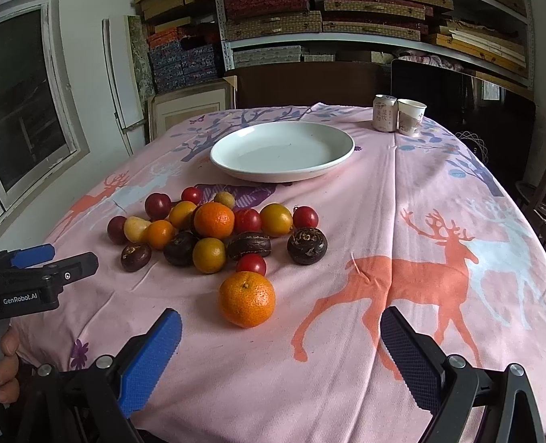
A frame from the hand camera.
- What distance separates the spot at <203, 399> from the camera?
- 13.5 centimeters
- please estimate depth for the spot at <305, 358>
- 15.9 centimeters
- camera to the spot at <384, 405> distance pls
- 11.9 centimeters
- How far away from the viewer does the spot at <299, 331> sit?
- 18.0 centimeters
